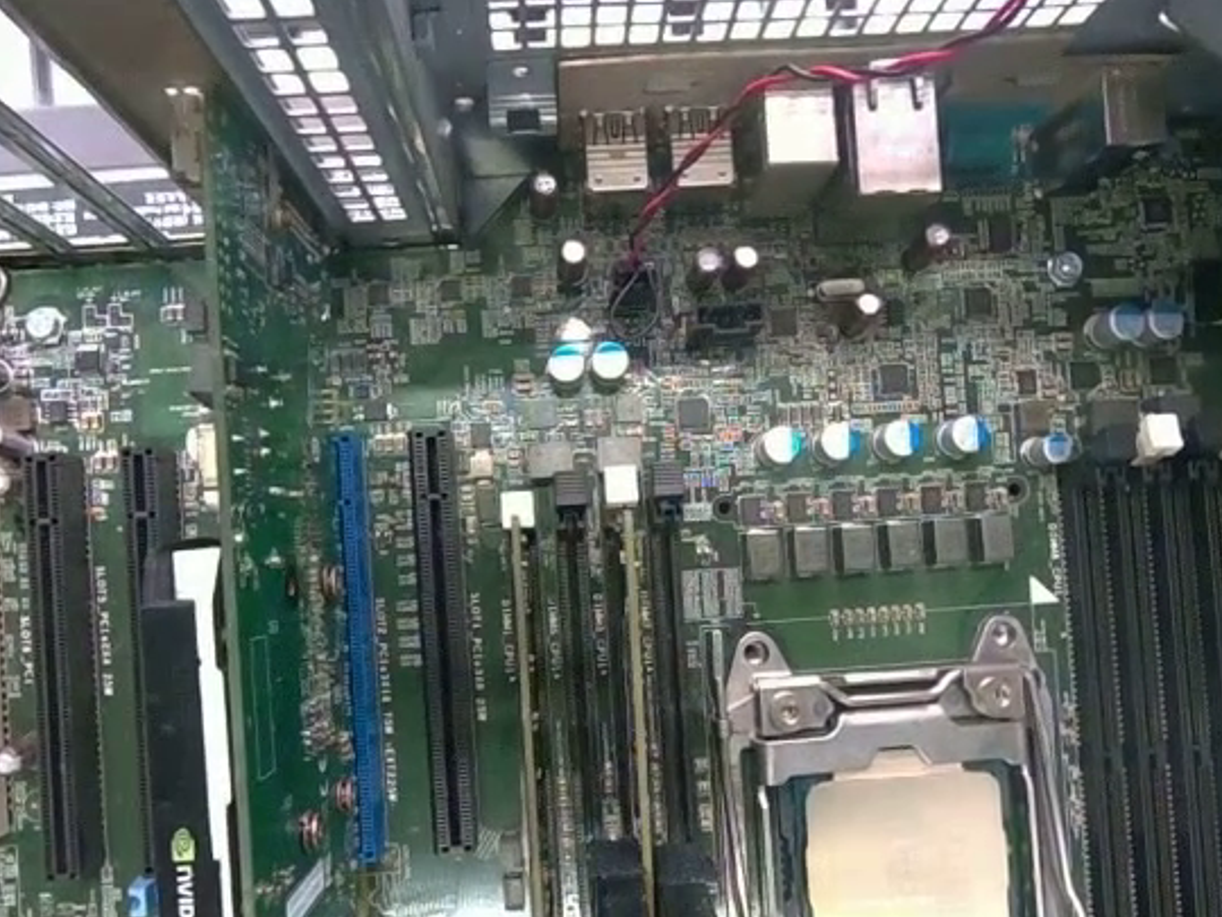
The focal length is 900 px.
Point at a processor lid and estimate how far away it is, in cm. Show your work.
Pixel: (908, 850)
Endpoints: (807, 856), (1009, 849)
Apparent size = √((1009 - 807)² + (856 - 849)²) = 202 px
Actual size ≈ 4.4 cm
Depth = focal length · actual size / apparent size = 900 · 4.4 / 202 = 19.6 cm
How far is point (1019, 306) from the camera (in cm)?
20.3
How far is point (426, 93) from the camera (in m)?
0.15
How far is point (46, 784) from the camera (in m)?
0.19
